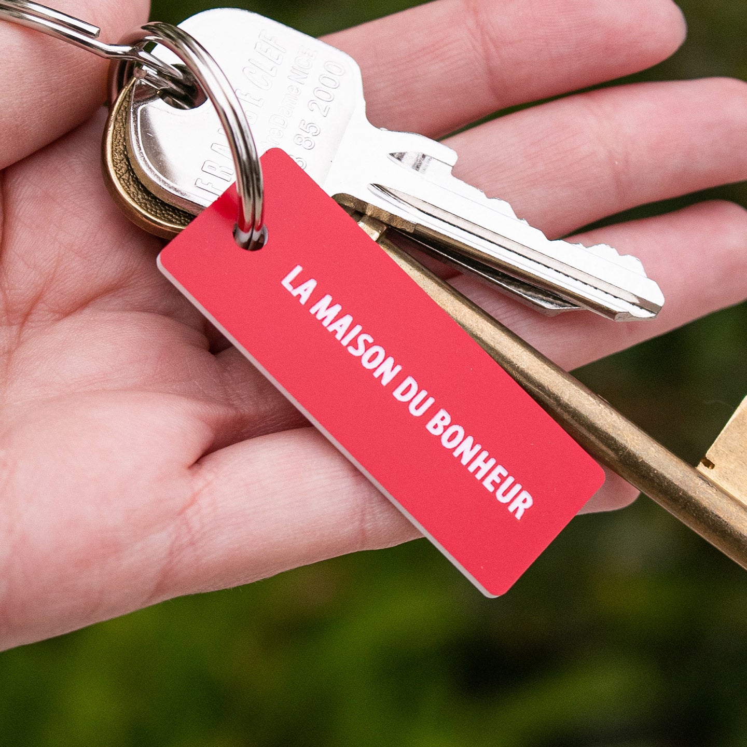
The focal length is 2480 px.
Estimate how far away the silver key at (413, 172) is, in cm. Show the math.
Endpoints: (133, 145), (659, 287)
Real size ~ 6.5 cm
Apparent size = sqrt((659 - 133)**2 + (287 - 145)**2) = 545 px
Depth = focal length * real size / apparent size = 2480 * 6.5 / 545 = 29.6 cm
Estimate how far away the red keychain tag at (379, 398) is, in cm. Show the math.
Endpoints: (216, 199), (553, 539)
Real size ~ 5.5 cm
Apparent size = sqrt((553 - 216)**2 + (539 - 199)**2) = 479 px
Depth = focal length * real size / apparent size = 2480 * 5.5 / 479 = 28.5 cm
